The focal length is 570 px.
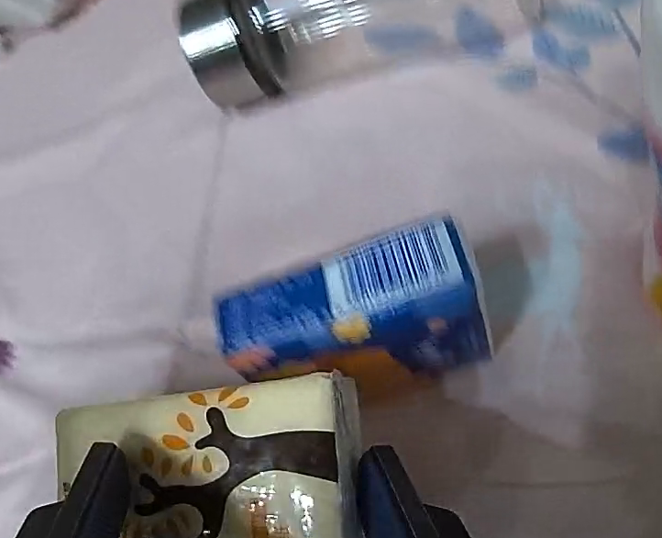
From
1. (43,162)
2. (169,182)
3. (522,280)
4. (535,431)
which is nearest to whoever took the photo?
(535,431)

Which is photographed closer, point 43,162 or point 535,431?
point 535,431

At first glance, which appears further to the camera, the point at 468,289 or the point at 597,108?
the point at 597,108

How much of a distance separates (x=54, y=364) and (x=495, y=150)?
0.717 feet

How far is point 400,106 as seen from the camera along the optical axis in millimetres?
248

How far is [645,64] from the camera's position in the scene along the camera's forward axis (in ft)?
0.336

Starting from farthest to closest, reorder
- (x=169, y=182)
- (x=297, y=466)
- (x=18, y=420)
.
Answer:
(x=169, y=182)
(x=18, y=420)
(x=297, y=466)

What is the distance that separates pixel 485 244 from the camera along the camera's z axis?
7.83 inches

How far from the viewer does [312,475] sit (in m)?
0.104

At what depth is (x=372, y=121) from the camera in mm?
249

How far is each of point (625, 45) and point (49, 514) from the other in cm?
27.3

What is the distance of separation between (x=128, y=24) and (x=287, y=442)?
0.392 meters

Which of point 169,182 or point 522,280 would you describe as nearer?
point 522,280

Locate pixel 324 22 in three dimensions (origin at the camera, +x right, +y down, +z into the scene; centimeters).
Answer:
(0.0, -13.6, 29.3)

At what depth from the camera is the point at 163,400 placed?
119mm

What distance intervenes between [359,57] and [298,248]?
0.115 metres

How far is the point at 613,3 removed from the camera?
235 mm

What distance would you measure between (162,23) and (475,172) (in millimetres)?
272

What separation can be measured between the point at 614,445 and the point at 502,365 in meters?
0.045

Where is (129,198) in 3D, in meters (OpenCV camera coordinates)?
(-0.104, -0.038, 0.282)

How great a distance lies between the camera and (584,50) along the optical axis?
0.228 metres

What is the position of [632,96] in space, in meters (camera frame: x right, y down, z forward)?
(0.128, -0.073, 0.207)

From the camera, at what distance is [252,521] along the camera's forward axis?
0.339 feet
